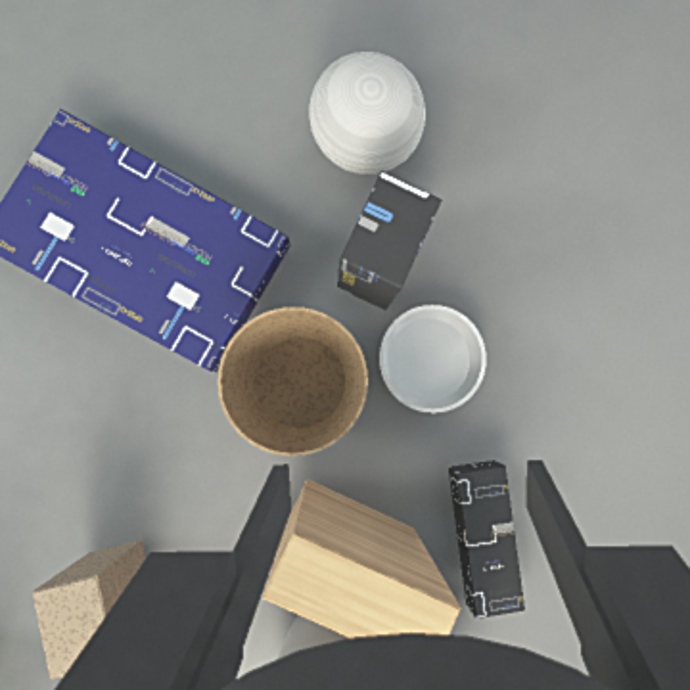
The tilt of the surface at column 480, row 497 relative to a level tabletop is 0 degrees.
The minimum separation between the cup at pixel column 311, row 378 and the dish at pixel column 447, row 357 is 15 mm.
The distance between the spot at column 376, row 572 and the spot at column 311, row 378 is 136 mm.
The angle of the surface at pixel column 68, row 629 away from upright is 90 degrees.
